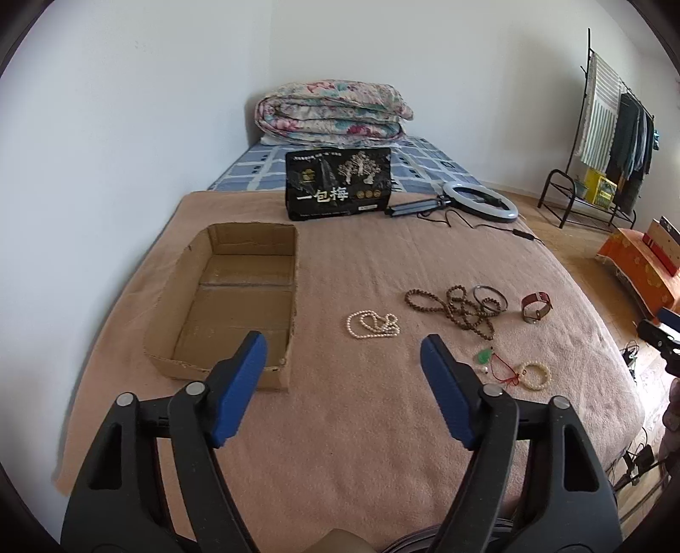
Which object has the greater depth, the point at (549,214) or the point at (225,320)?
The point at (549,214).
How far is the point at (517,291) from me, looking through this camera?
About 41 cm.
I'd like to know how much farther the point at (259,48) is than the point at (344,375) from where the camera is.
About 70 cm.
